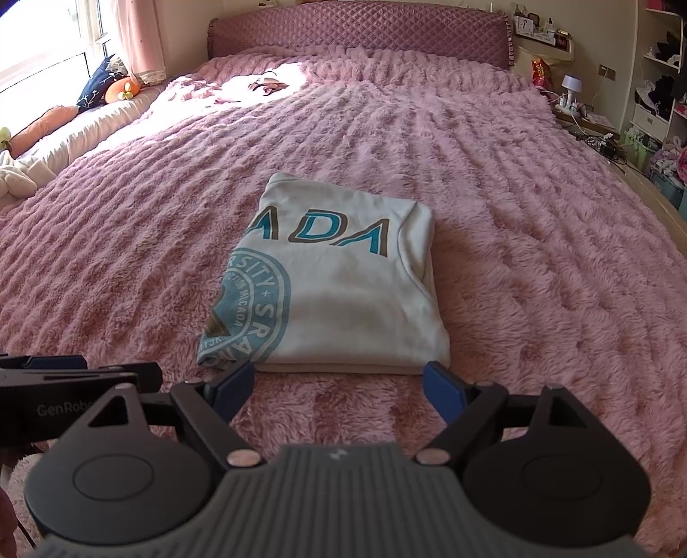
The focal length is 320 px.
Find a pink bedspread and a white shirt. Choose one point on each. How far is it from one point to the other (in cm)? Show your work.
Pink bedspread: pixel (536, 206), depth ≈ 48.3 cm
White shirt: pixel (356, 300), depth ≈ 30.9 cm
Offset in the image plane ≈ 37.1 cm
Depth offset = 48.3 − 30.9 = 17.4 cm
Straight-line distance = √(offset in the image plane² + depth offset²) = √(37.1² + 17.4²) = 41.0 cm
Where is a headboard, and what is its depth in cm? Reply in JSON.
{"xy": [356, 34], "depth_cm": 154.5}
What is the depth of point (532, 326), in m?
0.308
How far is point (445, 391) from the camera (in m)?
0.113
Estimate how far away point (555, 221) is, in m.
0.444
